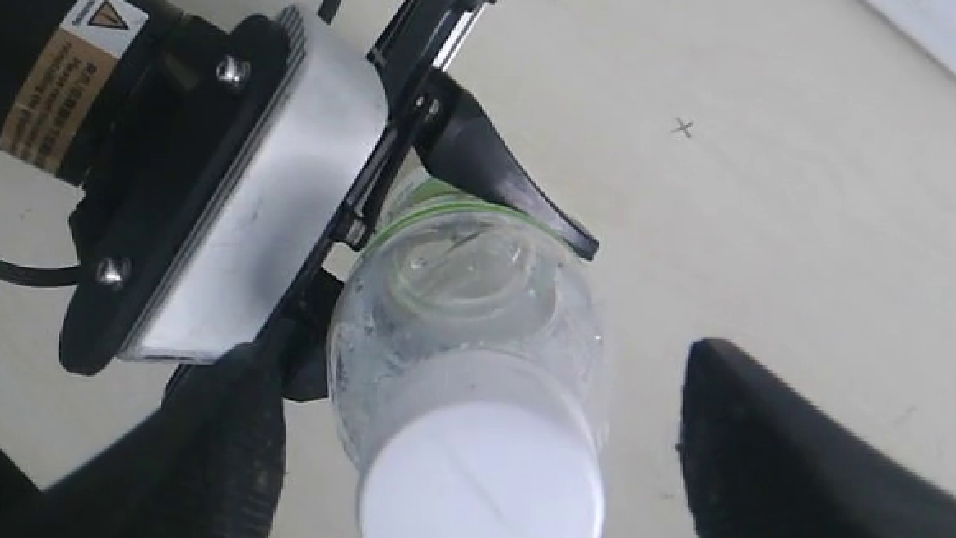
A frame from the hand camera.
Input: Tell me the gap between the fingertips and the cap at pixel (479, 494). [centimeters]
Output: 1.9
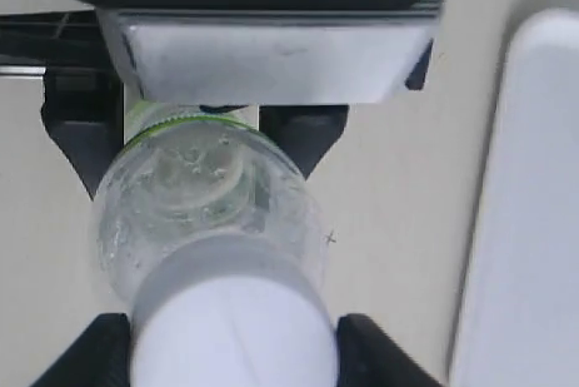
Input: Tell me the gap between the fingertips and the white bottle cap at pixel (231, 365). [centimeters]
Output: 2.2
